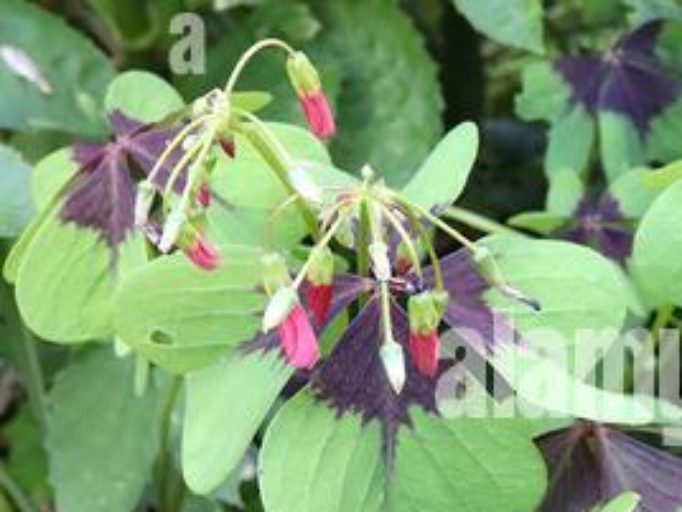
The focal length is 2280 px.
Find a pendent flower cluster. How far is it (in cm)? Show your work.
Pixel: (324, 215)
Edges: (166, 123), (436, 322)
Size in the image = sqrt((436 - 166)**2 + (322 - 123)**2) = 335 px
Physical size ~ 5.9 cm
Distance from the camera = focal length * physical size / size in the image = 2280 * 5.9 / 335 = 40.2 cm
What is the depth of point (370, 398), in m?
0.43
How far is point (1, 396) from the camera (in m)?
0.63
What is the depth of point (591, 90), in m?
0.54
